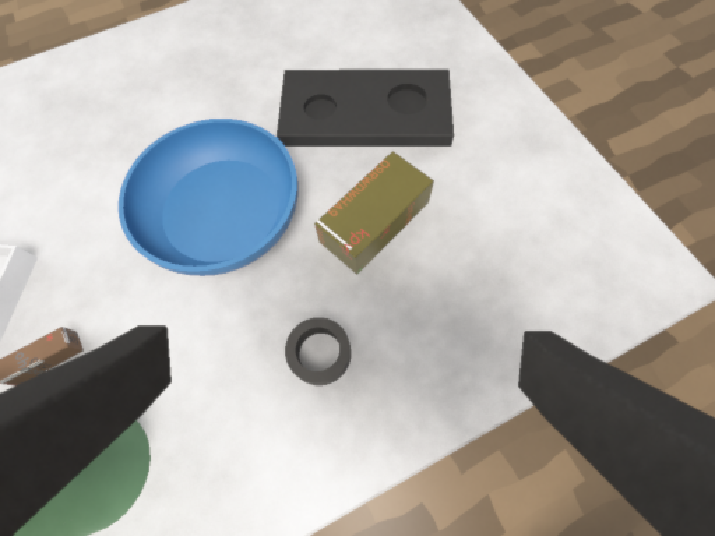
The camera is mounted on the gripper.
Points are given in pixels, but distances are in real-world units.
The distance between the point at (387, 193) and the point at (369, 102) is 12 centimeters.
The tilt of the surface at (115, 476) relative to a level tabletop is 90 degrees.
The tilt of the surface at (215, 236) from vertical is 90 degrees.
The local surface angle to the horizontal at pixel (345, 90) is 0 degrees.
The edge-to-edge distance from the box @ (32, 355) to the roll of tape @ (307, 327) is 16 centimeters.
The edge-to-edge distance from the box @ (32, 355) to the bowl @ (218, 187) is 8 centimeters.
